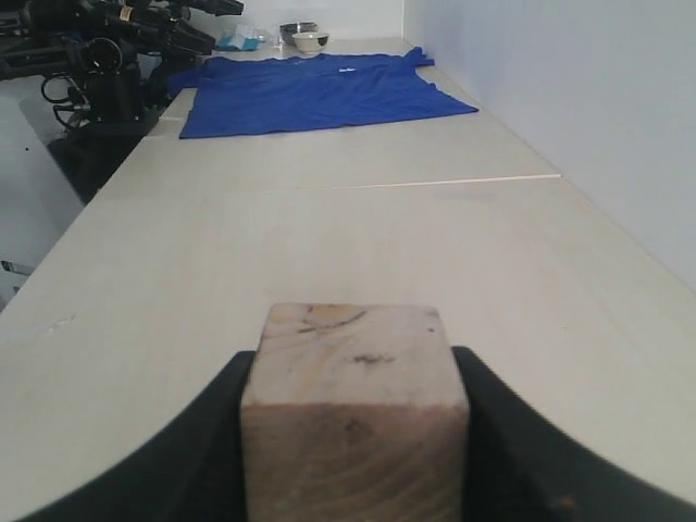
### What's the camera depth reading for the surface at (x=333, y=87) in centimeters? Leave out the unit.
133.0

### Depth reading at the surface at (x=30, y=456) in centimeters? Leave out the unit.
39.1

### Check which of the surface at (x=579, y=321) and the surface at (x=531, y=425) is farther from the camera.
surface at (x=579, y=321)

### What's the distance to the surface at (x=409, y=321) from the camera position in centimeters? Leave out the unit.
11.6

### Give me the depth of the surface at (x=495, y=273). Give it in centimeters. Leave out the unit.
58.1

